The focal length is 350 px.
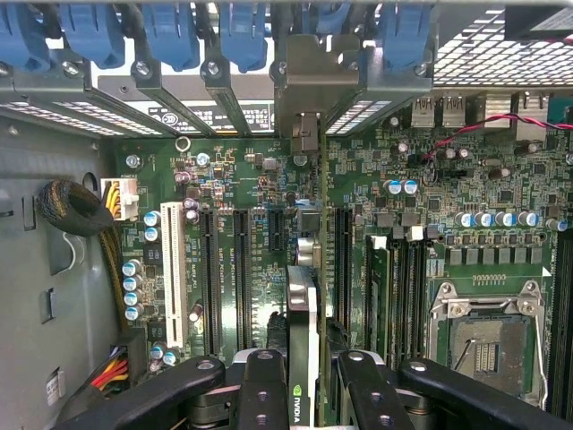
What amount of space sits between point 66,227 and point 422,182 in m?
0.192

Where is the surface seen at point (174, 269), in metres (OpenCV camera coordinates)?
(-0.065, 0.029, 0.206)

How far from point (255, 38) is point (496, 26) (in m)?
0.076

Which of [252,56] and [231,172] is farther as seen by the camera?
[231,172]

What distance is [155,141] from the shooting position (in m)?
0.209

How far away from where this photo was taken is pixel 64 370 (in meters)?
0.169

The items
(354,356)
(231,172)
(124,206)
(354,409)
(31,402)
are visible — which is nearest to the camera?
(354,409)

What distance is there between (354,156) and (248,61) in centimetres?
13.0

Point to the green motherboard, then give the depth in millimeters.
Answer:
[225, 178], 213 millimeters

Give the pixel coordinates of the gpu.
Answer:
(303, 304)

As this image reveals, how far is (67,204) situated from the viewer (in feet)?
0.496

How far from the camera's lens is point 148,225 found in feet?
0.682

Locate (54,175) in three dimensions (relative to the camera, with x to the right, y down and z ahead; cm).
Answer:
(-10.8, -2.1, 16.3)

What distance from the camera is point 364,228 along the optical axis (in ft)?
0.716

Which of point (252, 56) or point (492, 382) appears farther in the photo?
point (492, 382)

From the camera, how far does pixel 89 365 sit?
7.51 inches

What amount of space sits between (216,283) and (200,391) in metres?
0.129

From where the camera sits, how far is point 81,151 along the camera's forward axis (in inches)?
7.31

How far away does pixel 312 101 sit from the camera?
125 mm
